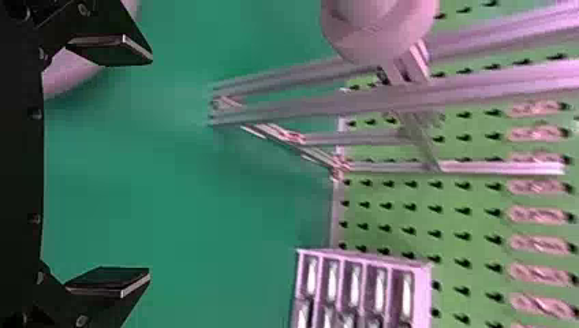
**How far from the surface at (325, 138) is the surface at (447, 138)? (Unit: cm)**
approx. 29.7 centimetres

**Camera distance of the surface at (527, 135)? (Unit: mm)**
approx. 542 millimetres

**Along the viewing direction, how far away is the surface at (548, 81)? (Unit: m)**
approx. 0.207 metres

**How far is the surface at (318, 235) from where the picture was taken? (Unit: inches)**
approx. 25.7 inches

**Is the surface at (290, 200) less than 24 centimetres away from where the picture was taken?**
no

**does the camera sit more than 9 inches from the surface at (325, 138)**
yes

